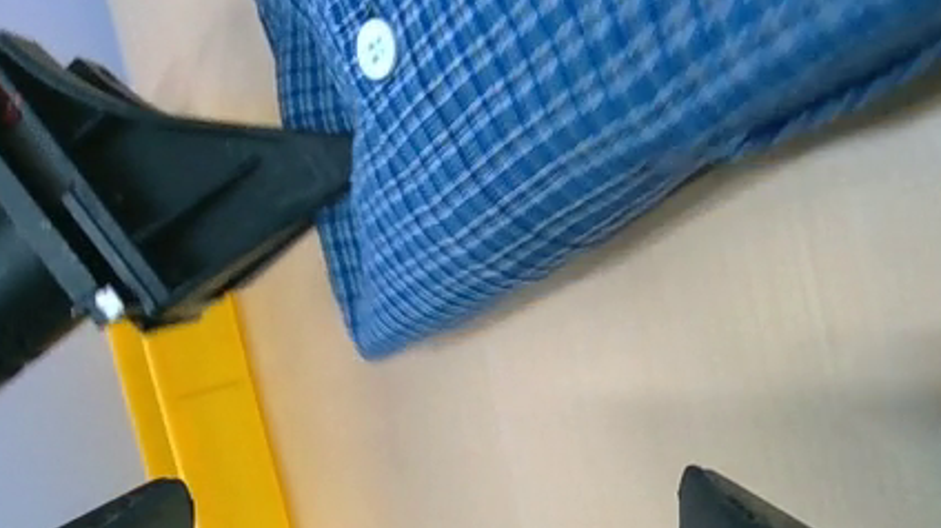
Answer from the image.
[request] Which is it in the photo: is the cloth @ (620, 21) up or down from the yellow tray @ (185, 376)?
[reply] Up.
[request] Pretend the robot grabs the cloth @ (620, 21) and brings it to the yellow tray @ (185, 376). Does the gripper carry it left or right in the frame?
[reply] Left.
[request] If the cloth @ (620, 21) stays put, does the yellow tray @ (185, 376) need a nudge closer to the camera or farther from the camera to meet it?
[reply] Closer.
